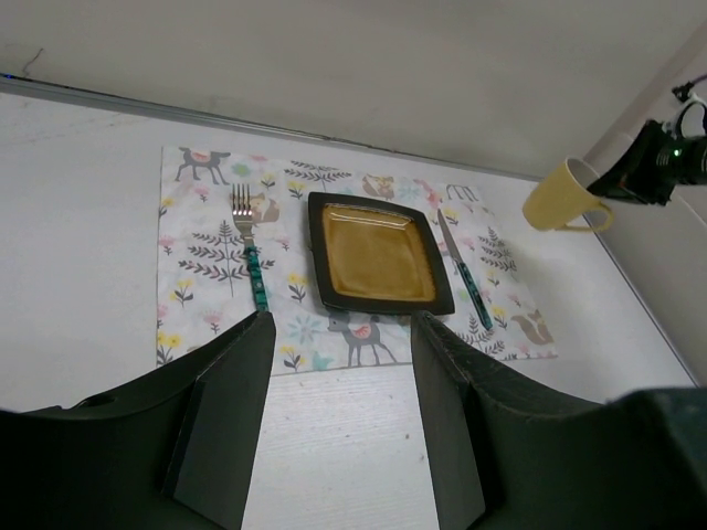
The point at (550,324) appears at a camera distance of 68 centimeters.
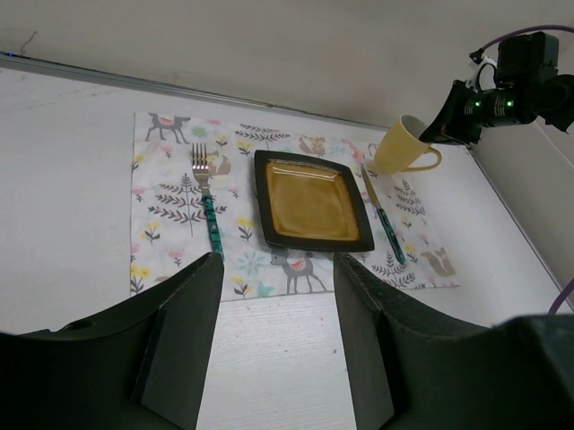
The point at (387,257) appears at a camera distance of 61 centimeters.
